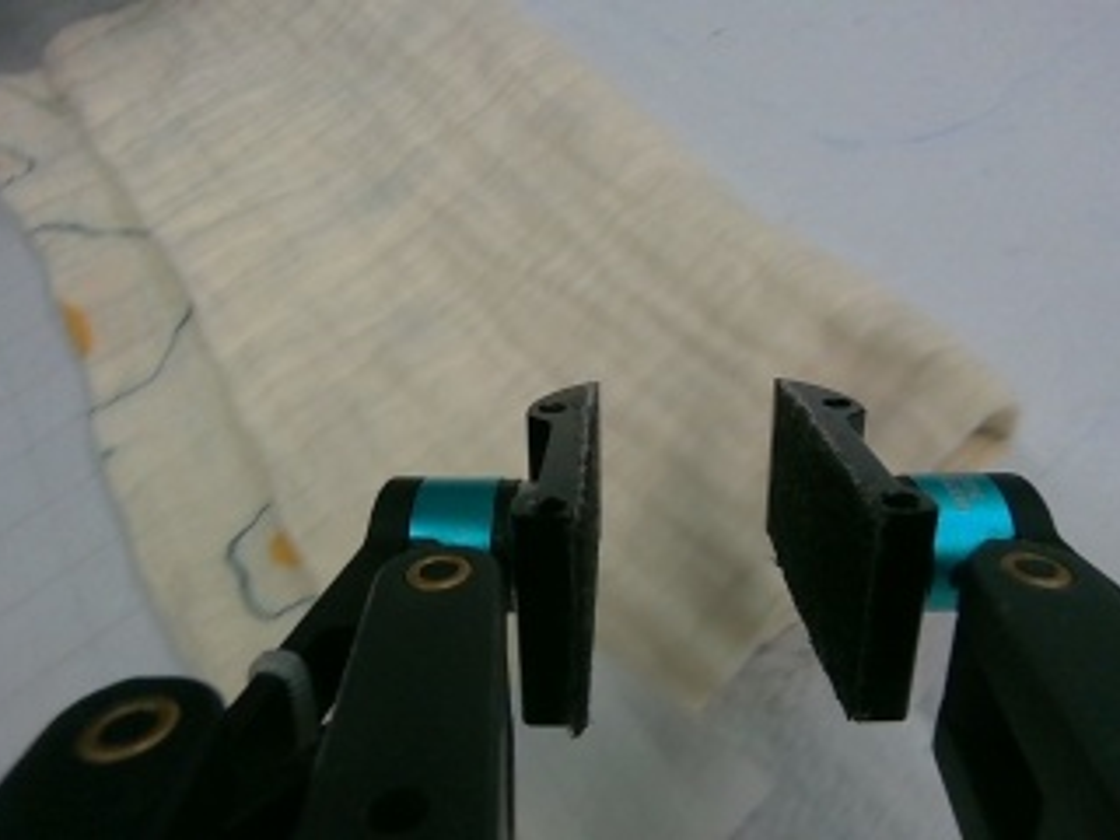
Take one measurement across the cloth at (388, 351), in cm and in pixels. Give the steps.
True size ≈ 21.5 cm
Opposite edges: (78, 351), (964, 351)
Apparent size = 964 - 78 = 886 px
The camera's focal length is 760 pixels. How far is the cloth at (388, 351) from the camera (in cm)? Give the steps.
Distance = focal length × true size / apparent size = 760 × 21.5 / 886 = 18.4 cm
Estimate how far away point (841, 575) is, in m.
0.081
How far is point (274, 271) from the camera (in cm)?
20.0
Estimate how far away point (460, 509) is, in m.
0.080
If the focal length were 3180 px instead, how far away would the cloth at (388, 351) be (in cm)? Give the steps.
Distance = focal length × true size / apparent size = 3180 × 21.5 / 886 = 77.2 cm
